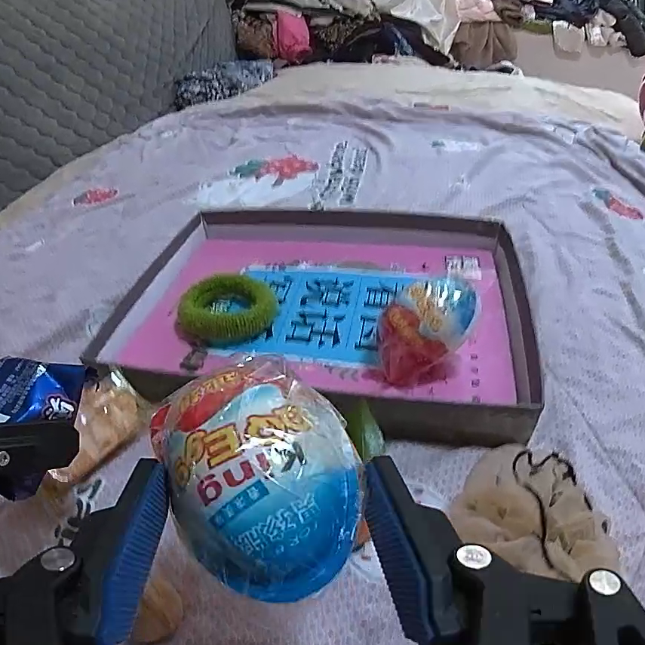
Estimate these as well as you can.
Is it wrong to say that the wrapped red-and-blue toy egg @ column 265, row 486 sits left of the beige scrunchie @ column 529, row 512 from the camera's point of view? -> no
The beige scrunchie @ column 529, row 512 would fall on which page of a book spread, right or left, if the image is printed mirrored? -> left
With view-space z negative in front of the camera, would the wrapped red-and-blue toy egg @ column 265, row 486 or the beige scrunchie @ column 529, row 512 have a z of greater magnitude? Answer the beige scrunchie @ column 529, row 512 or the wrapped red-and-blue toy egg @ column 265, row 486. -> the beige scrunchie
